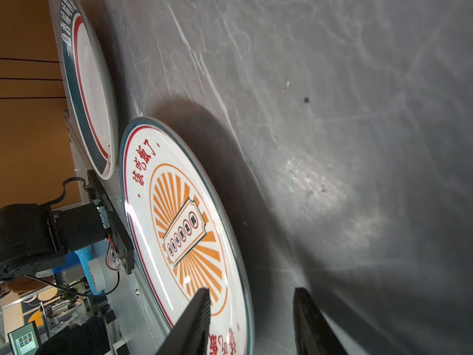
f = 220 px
Along the viewing direction, how far away is the orange sunburst at (181, 227)? about 6.6 in
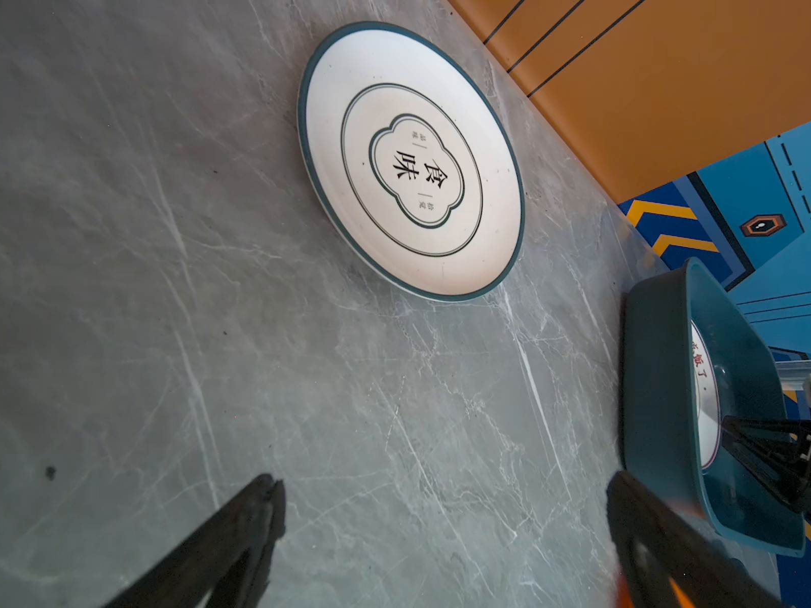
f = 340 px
Along the viewing direction, how far away is the cloud-emblem plate at (410, 158)? about 9.4 in
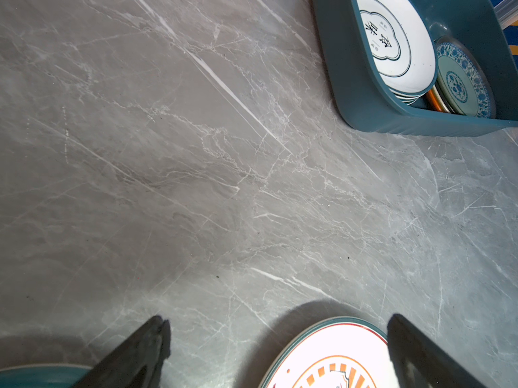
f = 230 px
Along the viewing direction, how far away is the orange sunburst at (330, 368)? about 7.9 in
